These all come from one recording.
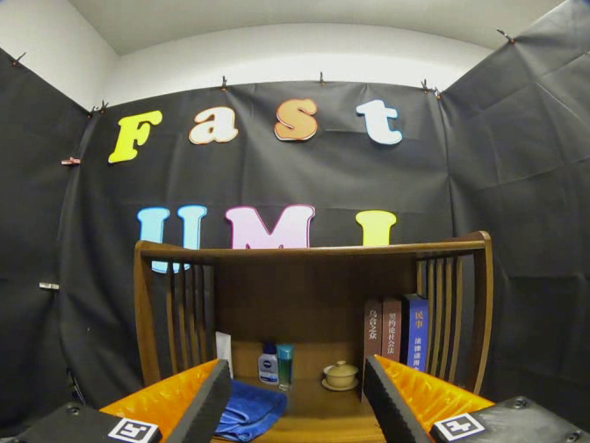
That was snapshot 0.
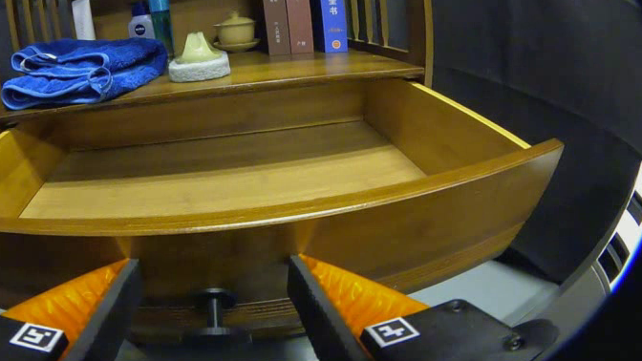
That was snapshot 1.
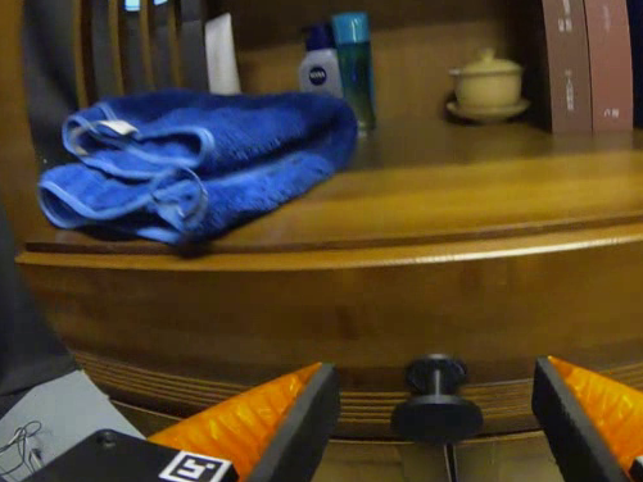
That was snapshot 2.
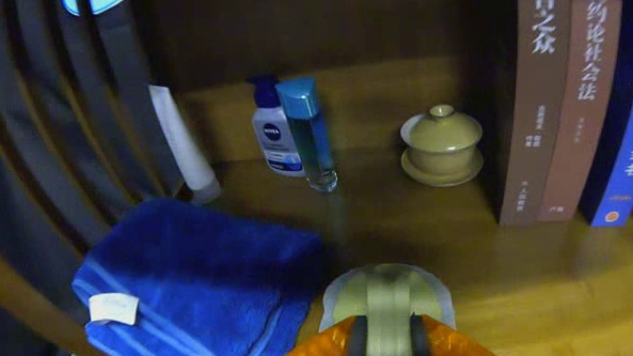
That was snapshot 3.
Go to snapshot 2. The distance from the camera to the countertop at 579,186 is 6.9 inches.
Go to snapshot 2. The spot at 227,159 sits 8.2 inches from the camera.
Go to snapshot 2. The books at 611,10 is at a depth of 8.8 inches.
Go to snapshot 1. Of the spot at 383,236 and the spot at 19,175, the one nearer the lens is the spot at 383,236.
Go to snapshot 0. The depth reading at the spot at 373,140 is 47.8 inches.
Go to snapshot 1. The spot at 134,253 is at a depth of 4.6 inches.
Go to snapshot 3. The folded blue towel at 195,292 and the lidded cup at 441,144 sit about 9.9 inches from each other.
